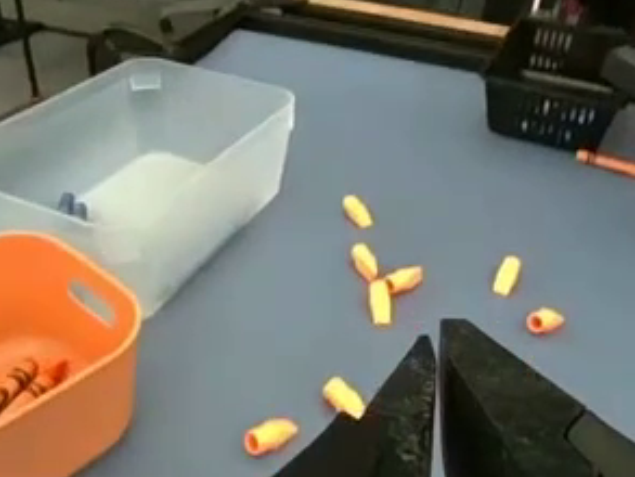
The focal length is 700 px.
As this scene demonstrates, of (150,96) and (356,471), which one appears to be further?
(150,96)

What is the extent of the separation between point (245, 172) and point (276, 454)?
174 mm

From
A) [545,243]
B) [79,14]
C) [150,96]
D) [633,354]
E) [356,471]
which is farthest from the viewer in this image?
[79,14]

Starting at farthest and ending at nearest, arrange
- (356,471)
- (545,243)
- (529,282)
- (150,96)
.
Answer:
(150,96) → (545,243) → (529,282) → (356,471)

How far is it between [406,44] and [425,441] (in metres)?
0.67

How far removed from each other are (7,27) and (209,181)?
120.04 inches

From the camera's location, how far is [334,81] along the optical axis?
63.7cm

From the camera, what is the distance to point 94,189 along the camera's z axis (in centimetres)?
46.3

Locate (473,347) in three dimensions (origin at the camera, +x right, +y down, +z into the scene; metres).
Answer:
(0.021, 0.015, 0.093)

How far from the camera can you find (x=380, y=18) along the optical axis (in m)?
0.76

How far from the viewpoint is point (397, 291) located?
0.39 metres

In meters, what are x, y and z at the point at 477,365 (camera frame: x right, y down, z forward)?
(0.020, 0.016, 0.087)

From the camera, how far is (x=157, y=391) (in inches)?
12.79

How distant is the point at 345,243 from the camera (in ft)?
1.41

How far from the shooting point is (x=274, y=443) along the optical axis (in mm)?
297

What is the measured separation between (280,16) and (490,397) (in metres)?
0.71

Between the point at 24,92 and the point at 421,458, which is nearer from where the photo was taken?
the point at 421,458

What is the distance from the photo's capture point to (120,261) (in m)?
0.33

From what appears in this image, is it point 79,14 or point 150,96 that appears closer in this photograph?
point 150,96

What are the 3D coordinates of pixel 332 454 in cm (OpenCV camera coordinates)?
(0.1, 2.0, 6.5)

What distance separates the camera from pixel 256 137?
16.00 inches

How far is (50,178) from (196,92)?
0.367 ft

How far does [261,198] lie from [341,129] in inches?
5.42
